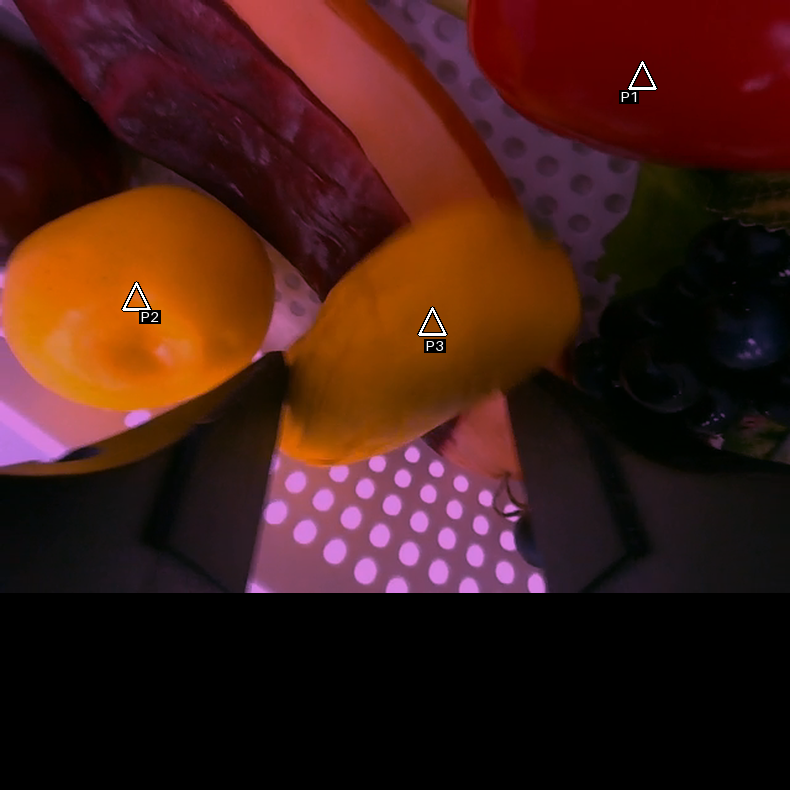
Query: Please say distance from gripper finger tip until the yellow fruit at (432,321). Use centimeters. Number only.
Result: 4.1
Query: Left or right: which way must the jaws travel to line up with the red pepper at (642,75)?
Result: right
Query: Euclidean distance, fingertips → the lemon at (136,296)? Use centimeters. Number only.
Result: 7.5
